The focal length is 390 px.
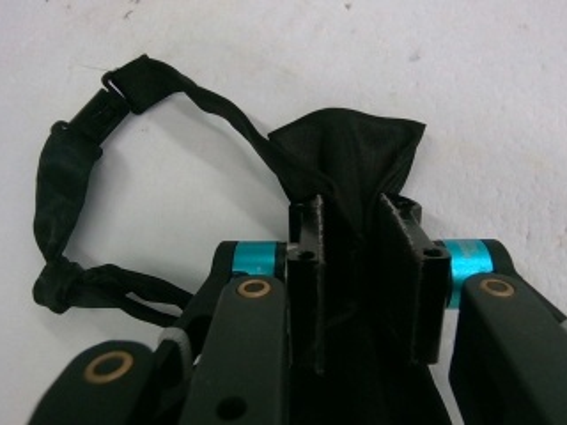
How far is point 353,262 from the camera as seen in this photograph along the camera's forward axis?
92 mm

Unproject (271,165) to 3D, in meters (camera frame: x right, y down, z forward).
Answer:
(-0.003, -0.013, 0.105)

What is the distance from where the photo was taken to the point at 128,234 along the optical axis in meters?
0.130

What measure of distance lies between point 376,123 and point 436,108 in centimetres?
3.3

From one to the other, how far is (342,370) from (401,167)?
0.051 m

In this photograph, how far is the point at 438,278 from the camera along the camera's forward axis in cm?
7.1

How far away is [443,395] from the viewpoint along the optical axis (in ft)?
0.272

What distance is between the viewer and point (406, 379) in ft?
0.274

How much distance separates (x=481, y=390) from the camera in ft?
0.199

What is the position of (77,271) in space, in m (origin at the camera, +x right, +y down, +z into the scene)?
(-0.056, 0.016, 0.109)

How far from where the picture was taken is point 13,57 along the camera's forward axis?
0.530 ft

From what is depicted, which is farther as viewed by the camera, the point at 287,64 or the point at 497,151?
the point at 287,64

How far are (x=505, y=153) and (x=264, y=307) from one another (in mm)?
91

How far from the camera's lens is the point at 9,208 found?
14.1cm

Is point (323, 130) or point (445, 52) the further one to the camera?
point (445, 52)
